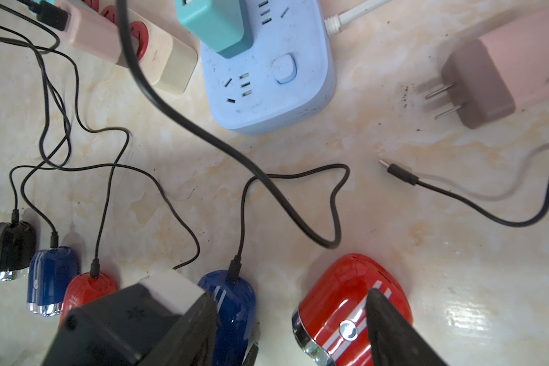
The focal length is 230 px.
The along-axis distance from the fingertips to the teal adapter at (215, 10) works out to 9 cm.
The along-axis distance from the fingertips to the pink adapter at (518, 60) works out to 6 cm.
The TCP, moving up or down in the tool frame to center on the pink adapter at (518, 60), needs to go 8 cm up.
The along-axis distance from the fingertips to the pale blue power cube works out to 11 cm.
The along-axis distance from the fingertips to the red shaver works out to 3 cm.
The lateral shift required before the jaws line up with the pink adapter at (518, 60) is 11 cm to the right.
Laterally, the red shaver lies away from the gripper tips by 3 cm to the right.
